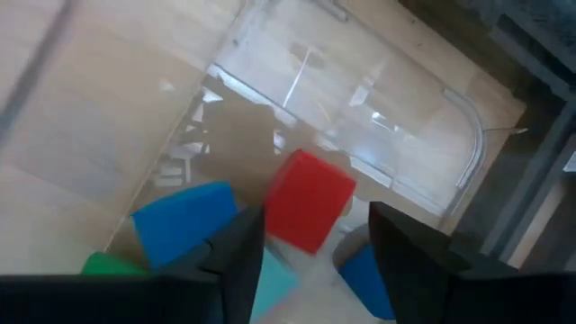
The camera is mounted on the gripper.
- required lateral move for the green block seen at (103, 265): Left
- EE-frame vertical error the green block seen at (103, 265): 0.02 metres down
